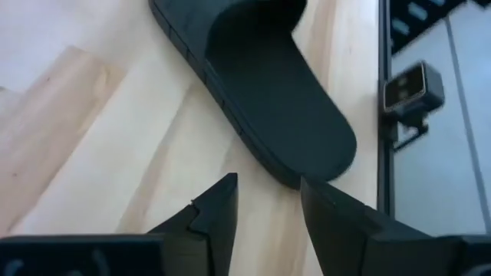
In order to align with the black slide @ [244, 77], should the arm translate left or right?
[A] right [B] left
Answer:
B
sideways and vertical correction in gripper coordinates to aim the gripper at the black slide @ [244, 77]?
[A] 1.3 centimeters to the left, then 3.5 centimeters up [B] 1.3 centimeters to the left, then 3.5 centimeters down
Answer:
A
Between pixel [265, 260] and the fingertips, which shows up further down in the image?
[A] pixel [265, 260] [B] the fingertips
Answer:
A
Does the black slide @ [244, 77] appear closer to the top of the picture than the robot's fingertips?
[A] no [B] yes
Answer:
B
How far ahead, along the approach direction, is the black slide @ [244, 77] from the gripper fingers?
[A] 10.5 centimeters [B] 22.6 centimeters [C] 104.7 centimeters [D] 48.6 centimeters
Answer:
A
